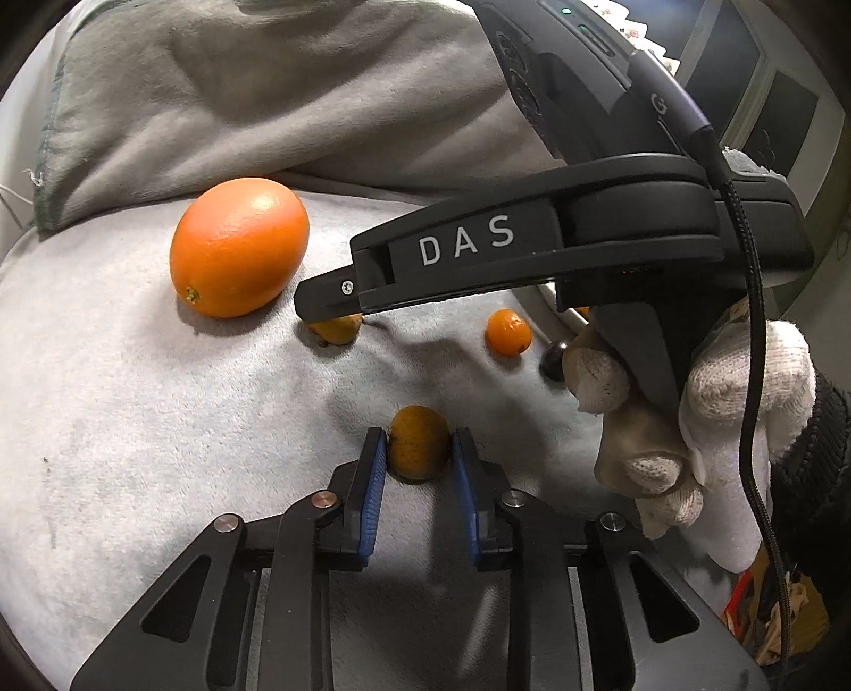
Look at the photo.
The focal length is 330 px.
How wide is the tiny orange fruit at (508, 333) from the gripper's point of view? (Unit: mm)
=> 28 mm
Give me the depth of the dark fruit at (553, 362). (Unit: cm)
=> Close to 17.7 cm.
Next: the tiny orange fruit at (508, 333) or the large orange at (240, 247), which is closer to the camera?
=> The large orange is the nearer one.
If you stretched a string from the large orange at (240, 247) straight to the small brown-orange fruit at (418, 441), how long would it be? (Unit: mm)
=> The distance is about 102 mm.
